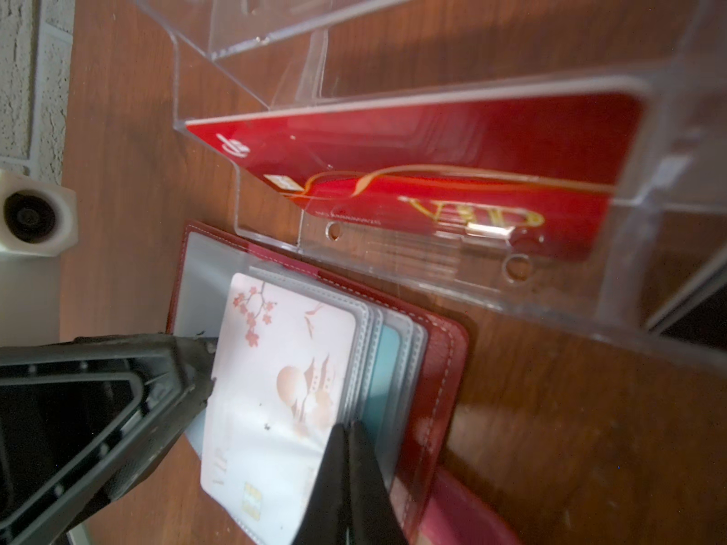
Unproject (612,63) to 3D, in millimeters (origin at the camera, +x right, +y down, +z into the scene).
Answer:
(56, -44, 72)

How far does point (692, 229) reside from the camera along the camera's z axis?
6.6 centimetres

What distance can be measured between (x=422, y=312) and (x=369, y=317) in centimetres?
1.8

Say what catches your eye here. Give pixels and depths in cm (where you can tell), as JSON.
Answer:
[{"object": "red card holder", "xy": [441, 359], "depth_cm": 9.3}, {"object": "red VIP card", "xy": [448, 156]}, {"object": "teal card", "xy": [376, 378], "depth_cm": 9.1}]

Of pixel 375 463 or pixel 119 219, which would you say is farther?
pixel 119 219

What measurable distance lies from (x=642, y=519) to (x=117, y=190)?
0.330m

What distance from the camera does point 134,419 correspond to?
3.72 inches

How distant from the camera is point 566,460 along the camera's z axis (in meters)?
0.078

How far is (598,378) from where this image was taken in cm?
7.5

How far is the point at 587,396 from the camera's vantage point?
7.6 centimetres

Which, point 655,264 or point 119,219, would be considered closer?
point 655,264

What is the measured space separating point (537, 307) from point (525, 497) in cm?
4.6

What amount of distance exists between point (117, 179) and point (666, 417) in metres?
0.331

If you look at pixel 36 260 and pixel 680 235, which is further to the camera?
pixel 36 260

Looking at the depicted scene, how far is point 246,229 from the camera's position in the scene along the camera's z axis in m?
0.145

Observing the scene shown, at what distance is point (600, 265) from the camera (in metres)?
0.074

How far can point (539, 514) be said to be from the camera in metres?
0.081

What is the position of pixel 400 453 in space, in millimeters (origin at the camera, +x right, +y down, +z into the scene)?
(11, 51, 94)
